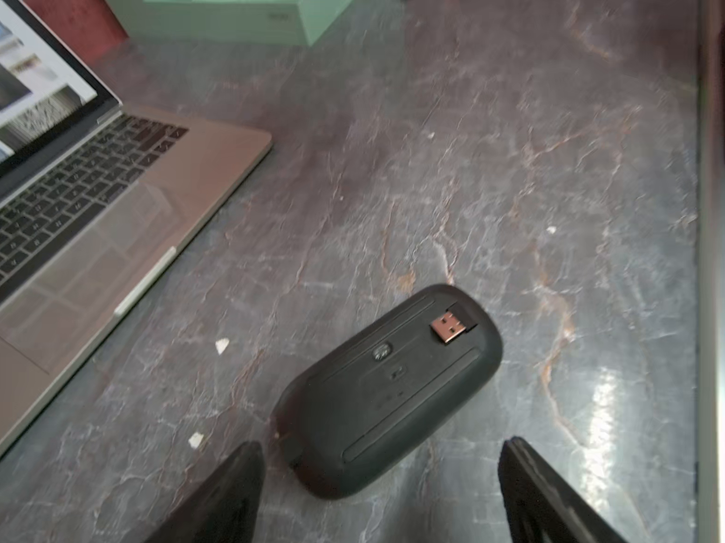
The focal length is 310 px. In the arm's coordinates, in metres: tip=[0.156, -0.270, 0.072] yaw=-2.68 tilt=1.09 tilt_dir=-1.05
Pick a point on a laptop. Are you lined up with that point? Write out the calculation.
Laptop: at (82, 184)
Going straight down, the gripper lands at: (395, 471)
Gap right in the image ~ -0.276 m
Gap up in the image ~ 0.211 m
Image right, in the arm's axes = (cos(yaw), sin(yaw)) = (cos(-2.68), sin(-2.68)) = (-0.895, -0.445)
Image up, in the arm's axes = (-sin(yaw), cos(yaw)) = (0.445, -0.895)
Move = gap right * image right + gap up * image up = -0.276 * (-0.895, -0.445) + 0.211 * (0.445, -0.895) = (0.341, -0.066) m
Target = tip + move = (0.156, -0.270) + (0.341, -0.066) = (0.497, -0.336) m
Distance to move = sqrt(0.341**2 + (-0.066)**2) = 0.347 m
Lined up (within 0.02 m)? 0.347 >= 0.02, so no
